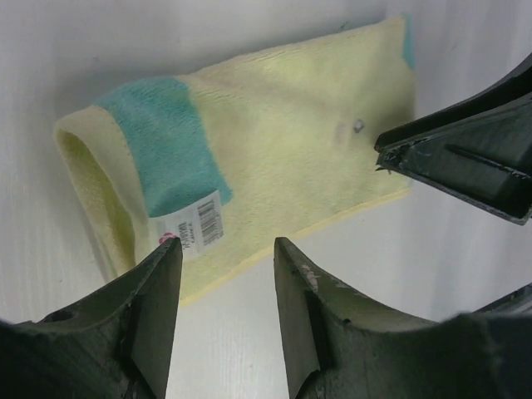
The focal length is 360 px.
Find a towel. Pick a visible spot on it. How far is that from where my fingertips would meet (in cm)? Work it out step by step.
Where the fingertips would meet: at (227, 245), depth: about 14.9 cm
Towel: at (219, 155), depth: about 20.4 cm
Forward = object depth - fingertip depth = 20.4 - 14.9 = 5.5 cm
Right of the fingertips: about -0.5 cm
Down from the fingertips: about -4.4 cm
Total distance = sqrt(forward^2 + right^2 + down^2) = sqrt(5.5^2 + (-0.5)^2 + (-4.4)^2) = 7.1 cm
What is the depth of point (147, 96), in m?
0.17
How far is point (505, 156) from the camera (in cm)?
19.6
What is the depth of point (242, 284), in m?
0.25
